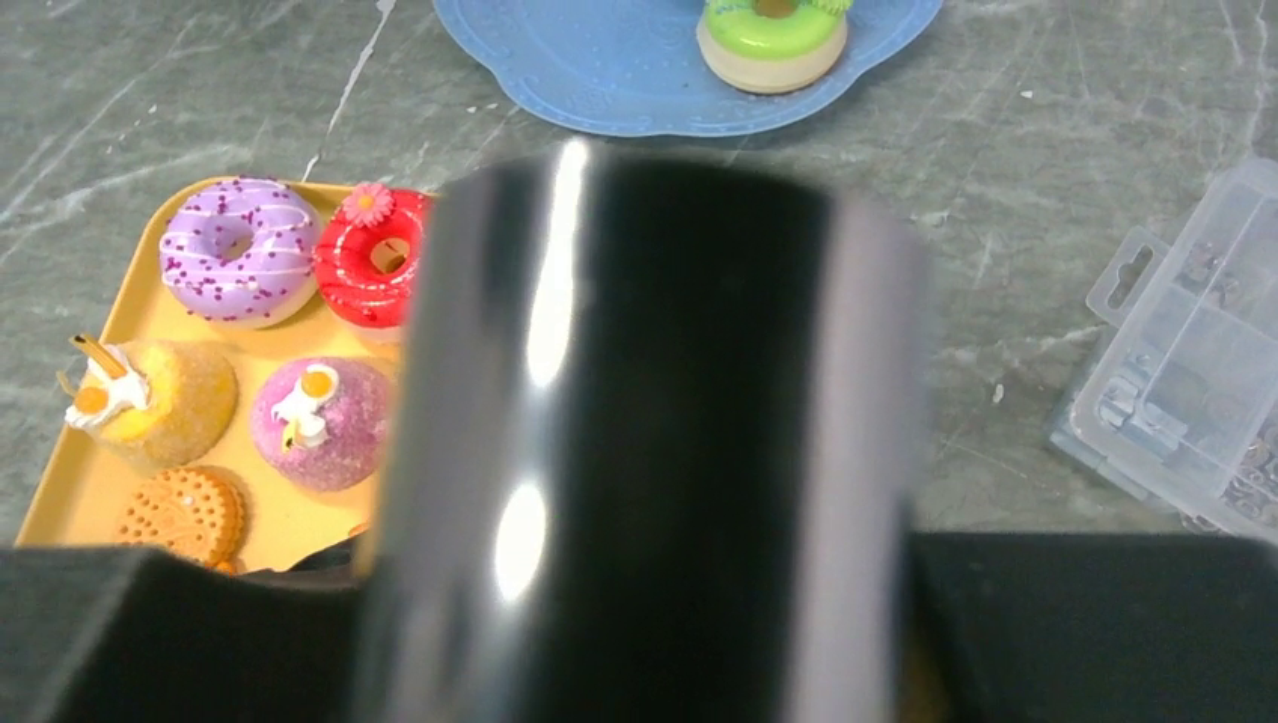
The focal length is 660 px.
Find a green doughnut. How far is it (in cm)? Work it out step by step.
Pixel: (764, 38)
Endpoints: (709, 30), (834, 30)
Apparent span = 834 − 709 = 125 px
Real span ≈ 5.6 cm
Distance from the camera = focal length × real span / apparent span = 660 × 5.6 / 125 = 29.6 cm
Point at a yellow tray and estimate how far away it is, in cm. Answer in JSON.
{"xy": [303, 520], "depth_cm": 26.8}
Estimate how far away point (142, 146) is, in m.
0.337
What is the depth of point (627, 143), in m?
0.314
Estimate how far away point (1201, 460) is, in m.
0.224
